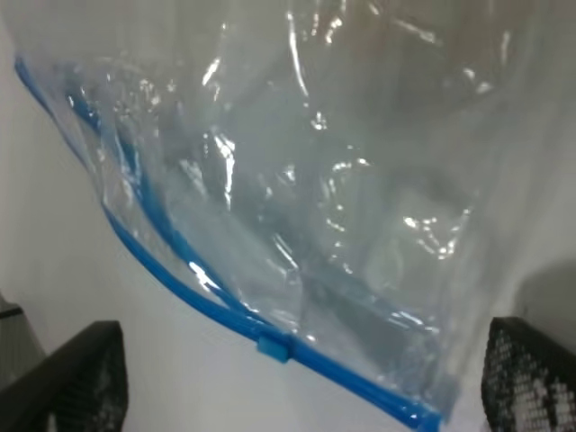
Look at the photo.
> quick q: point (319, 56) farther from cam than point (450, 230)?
Yes.
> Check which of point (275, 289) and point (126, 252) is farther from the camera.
Point (126, 252).
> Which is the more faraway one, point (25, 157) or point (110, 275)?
Point (25, 157).
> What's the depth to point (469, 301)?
Around 143 mm.
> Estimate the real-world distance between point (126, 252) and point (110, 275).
Around 28 mm.
